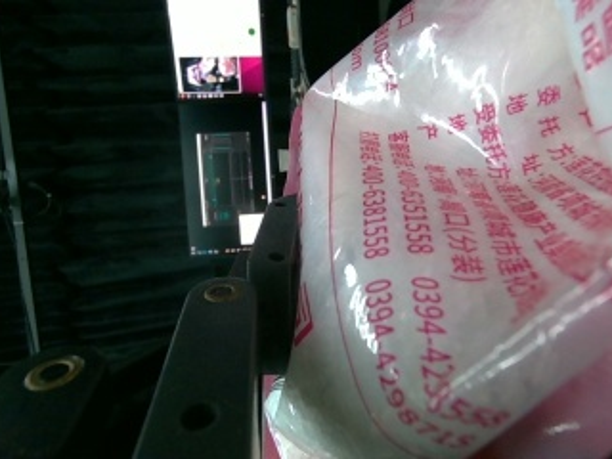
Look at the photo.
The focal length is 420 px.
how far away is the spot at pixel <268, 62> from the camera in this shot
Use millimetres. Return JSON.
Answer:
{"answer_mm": 2477}
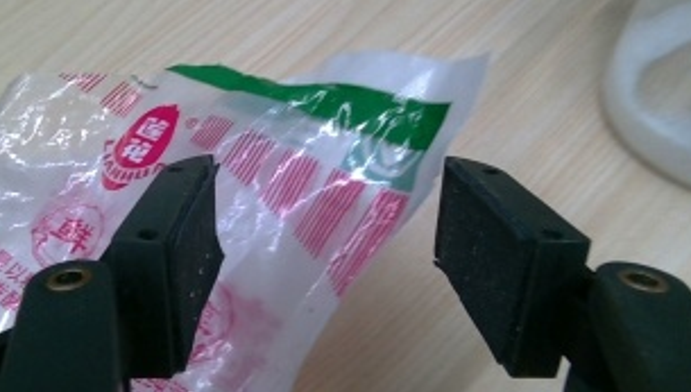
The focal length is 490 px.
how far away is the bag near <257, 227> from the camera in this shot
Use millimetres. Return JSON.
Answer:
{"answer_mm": 115}
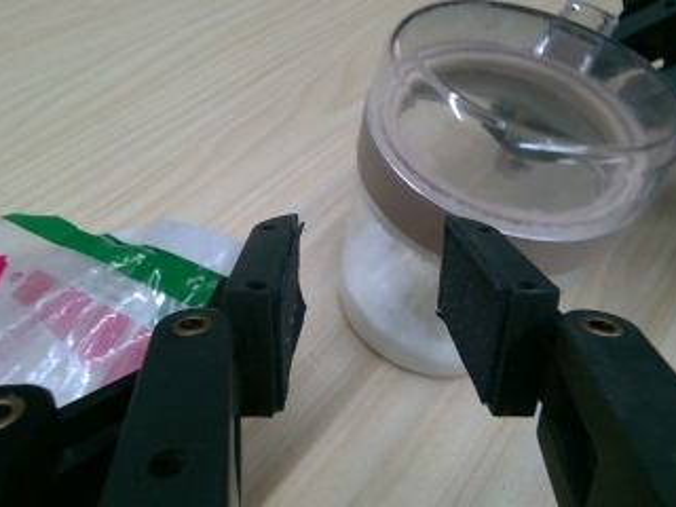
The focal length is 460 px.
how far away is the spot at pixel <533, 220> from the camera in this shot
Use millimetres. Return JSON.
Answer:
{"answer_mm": 108}
